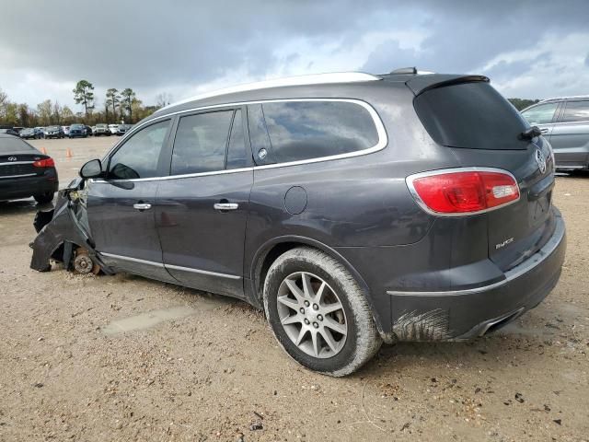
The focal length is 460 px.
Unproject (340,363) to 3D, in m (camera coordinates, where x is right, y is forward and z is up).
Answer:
(0.28, 2.76, -0.85)

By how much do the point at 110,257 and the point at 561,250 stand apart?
12.5ft

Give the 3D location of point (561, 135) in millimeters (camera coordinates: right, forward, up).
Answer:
(6145, 10617, 1957)

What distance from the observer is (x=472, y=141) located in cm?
250

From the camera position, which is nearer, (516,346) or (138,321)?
(516,346)

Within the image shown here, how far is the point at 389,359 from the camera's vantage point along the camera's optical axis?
3.06 metres

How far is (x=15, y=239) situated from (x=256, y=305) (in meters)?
5.41

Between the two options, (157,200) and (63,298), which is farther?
(63,298)

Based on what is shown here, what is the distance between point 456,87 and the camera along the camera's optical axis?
2.80 meters

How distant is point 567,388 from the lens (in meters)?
2.67

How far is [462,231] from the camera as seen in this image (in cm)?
231

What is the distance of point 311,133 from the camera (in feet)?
9.39

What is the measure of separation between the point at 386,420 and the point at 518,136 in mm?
1845

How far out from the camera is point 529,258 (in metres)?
2.64

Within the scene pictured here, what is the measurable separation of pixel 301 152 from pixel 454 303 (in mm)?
1258

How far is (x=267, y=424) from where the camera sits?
2482 mm

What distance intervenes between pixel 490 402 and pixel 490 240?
0.93 meters

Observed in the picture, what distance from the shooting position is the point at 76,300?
171 inches

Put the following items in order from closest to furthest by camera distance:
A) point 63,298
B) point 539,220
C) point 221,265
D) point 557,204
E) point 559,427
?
point 559,427
point 539,220
point 221,265
point 63,298
point 557,204

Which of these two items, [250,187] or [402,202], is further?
[250,187]

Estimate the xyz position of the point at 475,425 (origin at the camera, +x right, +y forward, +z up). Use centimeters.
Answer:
(94, 239, -106)

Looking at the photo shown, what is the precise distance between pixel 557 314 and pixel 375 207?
7.01 feet

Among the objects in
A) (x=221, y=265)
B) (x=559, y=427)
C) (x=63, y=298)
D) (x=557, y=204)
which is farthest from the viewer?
(x=557, y=204)
